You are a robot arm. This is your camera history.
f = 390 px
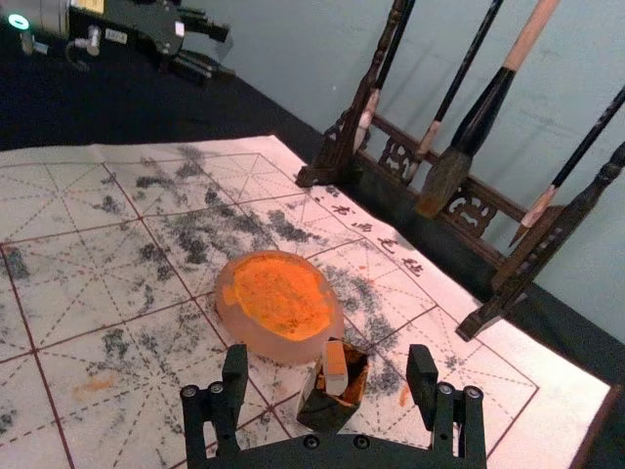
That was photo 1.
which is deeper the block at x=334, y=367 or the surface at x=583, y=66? the surface at x=583, y=66
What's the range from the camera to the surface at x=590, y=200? 28.2 cm
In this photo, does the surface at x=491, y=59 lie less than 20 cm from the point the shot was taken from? no
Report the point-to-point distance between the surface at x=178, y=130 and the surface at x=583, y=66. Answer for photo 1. 45.9 cm
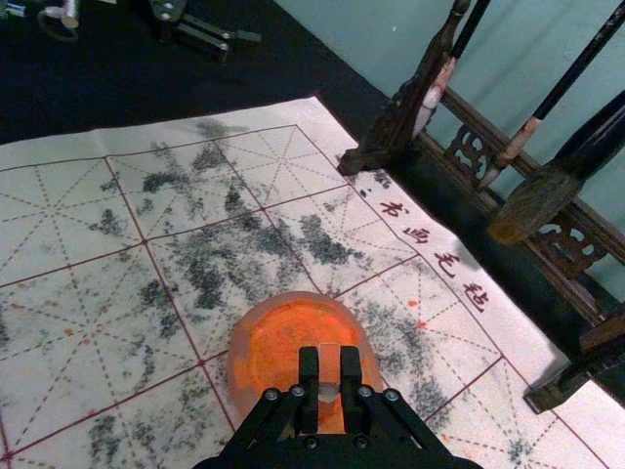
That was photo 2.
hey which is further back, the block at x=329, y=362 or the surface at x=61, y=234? the surface at x=61, y=234
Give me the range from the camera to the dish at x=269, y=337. 23.7 cm
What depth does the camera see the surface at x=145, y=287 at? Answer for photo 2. 25.6 cm
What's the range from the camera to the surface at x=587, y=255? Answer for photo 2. 25.8 cm
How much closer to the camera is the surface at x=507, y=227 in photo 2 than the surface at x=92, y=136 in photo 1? 14.8 cm
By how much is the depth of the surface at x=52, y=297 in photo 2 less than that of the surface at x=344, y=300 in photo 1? 8.8 cm
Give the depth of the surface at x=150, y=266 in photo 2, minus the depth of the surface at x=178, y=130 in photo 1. -23.0 cm
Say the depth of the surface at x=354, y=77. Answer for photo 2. 52.7 cm
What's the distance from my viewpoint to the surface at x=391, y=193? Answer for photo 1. 51.8 cm
